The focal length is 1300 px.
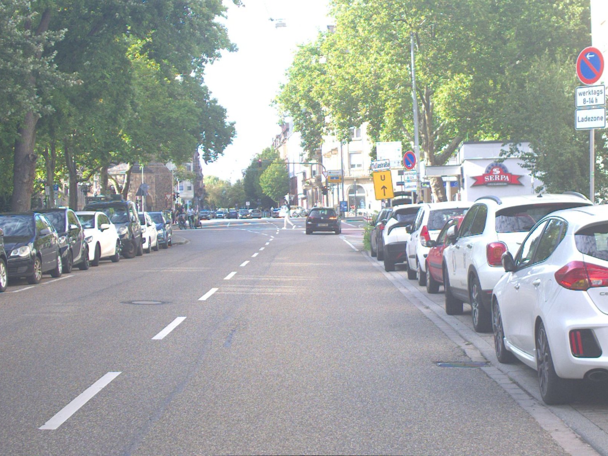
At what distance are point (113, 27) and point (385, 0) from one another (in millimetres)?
29218

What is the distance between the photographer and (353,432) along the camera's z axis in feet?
28.6

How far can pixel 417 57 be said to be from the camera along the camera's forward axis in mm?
76505

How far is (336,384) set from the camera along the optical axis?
1102 cm

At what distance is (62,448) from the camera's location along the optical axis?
7917mm

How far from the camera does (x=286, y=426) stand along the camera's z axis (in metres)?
8.85

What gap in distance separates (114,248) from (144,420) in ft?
86.3

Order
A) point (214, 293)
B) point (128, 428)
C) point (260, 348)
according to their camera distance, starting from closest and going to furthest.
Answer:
point (128, 428)
point (260, 348)
point (214, 293)

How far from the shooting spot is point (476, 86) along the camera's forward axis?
2845 inches

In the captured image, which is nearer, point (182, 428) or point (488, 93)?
point (182, 428)

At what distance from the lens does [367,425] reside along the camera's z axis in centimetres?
902

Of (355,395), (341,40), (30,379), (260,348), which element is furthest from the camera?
(341,40)

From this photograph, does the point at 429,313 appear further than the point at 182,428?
Yes

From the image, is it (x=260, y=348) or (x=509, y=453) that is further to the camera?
(x=260, y=348)

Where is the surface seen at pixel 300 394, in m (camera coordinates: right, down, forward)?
(-0.03, 1.33, 10.44)

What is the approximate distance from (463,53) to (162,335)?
6558 centimetres

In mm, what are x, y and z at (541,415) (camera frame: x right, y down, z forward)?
(1713, 1341, 9383)

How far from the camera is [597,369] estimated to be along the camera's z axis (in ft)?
29.8

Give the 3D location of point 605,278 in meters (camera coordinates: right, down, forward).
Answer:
(2.11, 0.35, 9.11)

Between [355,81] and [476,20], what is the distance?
25.9 ft

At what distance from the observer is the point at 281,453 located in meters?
7.90

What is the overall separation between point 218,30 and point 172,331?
31287mm

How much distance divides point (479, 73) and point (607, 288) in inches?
2580
